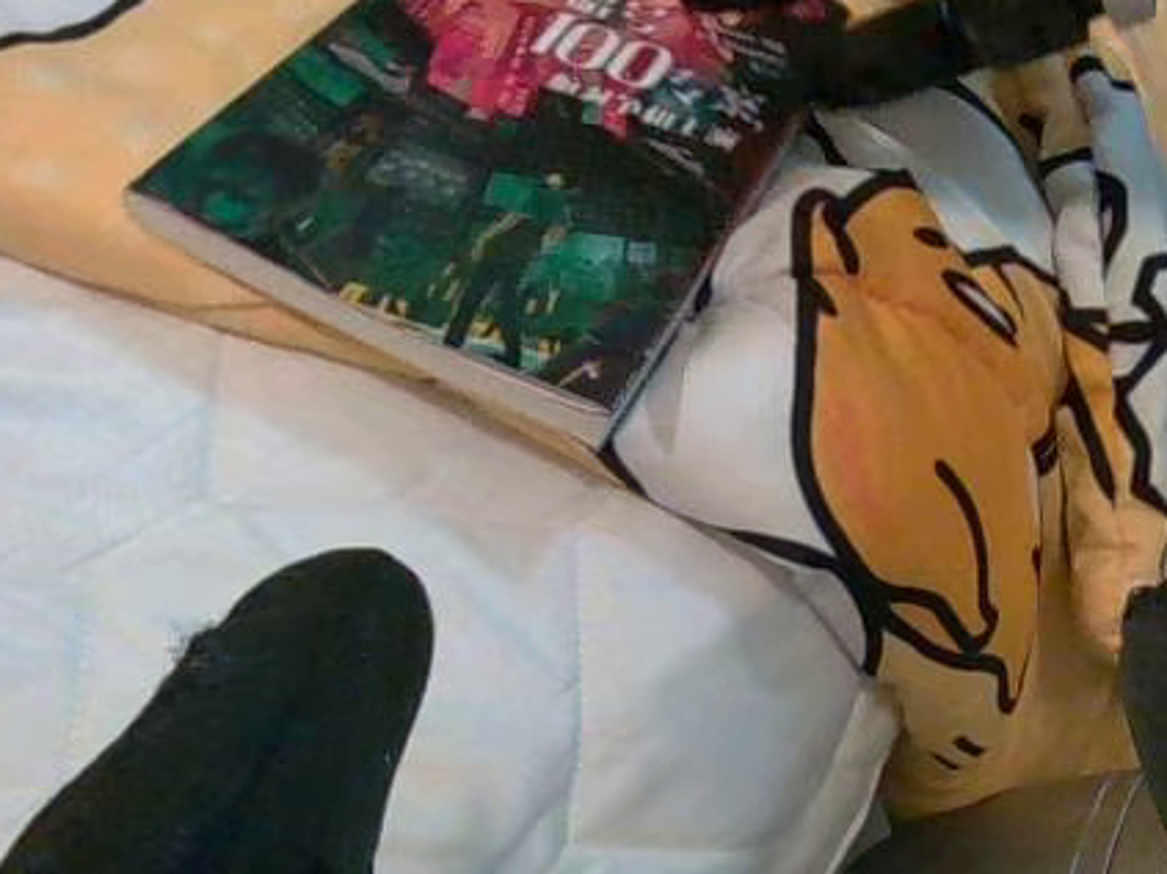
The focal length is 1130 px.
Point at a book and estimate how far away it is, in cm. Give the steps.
Location: (492, 133)
Edges: (323, 31), (722, 233)
Apparent size = √((722 − 323)² + (233 − 31)²) = 447 px
Real size ≈ 12.6 cm
Distance from the camera = focal length × real size / apparent size = 1130 × 12.6 / 447 = 31.9 cm
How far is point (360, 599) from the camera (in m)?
0.09
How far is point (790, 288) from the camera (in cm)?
31.2
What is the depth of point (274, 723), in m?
0.07
